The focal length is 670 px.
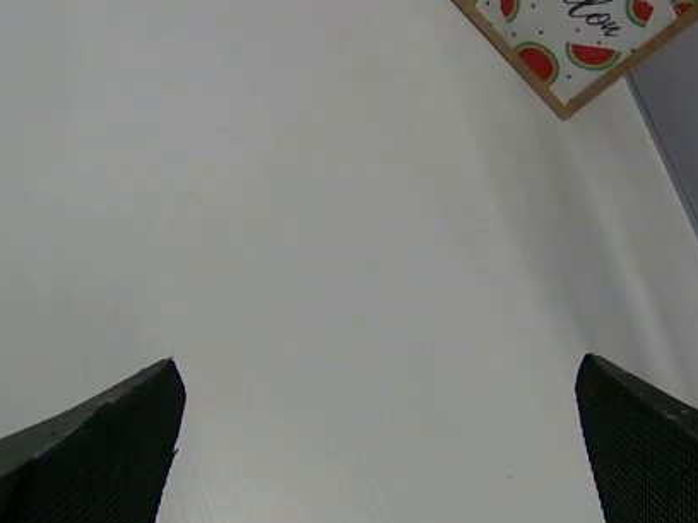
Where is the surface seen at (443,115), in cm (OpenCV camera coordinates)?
(7.5, -11.3, 52.3)

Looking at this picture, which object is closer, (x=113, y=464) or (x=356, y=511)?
(x=113, y=464)

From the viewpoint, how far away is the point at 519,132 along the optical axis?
0.570 m

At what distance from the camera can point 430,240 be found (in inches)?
18.17

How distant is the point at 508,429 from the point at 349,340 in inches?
5.15

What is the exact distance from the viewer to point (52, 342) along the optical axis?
0.305 metres

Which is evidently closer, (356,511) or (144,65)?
(356,511)

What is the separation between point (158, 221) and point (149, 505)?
0.245 metres

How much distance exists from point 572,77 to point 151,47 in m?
0.377

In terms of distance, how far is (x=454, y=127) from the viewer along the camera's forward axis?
20.63 inches

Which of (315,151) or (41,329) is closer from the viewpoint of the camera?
(41,329)

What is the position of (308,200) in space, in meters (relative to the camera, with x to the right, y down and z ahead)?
(-0.024, -0.037, 0.416)

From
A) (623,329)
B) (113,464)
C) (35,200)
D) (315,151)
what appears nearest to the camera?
(113,464)

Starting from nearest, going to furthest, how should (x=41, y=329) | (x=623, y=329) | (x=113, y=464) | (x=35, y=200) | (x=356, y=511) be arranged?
(x=113, y=464)
(x=41, y=329)
(x=35, y=200)
(x=356, y=511)
(x=623, y=329)

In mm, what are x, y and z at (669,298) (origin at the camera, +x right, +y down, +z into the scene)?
(301, 34, 607)

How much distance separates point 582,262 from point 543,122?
13.7 centimetres

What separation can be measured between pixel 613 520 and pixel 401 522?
0.866ft

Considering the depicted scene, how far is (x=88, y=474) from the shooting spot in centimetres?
10.2

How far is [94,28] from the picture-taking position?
0.380 m

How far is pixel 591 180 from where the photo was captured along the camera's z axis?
1.995 feet

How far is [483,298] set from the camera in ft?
1.536

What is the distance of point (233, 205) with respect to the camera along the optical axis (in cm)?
38.5

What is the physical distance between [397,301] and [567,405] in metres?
0.160
